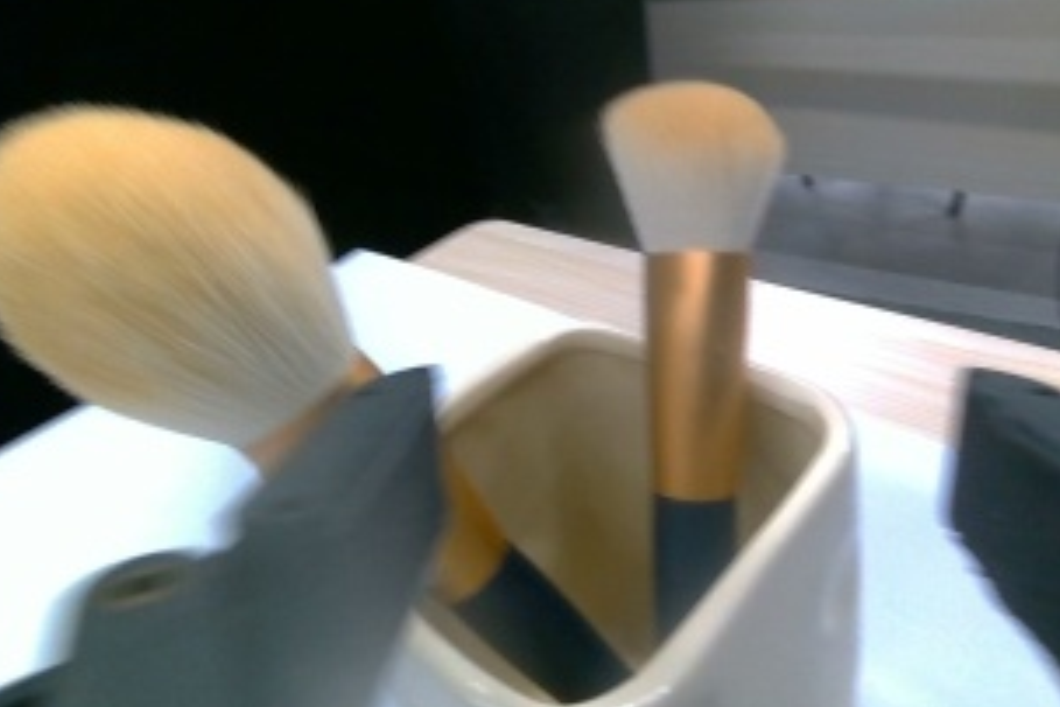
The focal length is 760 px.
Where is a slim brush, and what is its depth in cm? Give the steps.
Location: (697, 369)
Opposite edges: (686, 81), (734, 516)
Apparent size = sqrt((734 - 686)**2 + (516 - 81)**2) = 438 px
Physical size ~ 8.0 cm
Distance from the camera = focal length * physical size / apparent size = 760 * 8.0 / 438 = 13.9 cm
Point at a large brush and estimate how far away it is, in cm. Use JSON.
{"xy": [155, 264], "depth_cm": 10.1}
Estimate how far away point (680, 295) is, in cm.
13.6
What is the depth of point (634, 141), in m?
0.135
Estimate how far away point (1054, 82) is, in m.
1.150
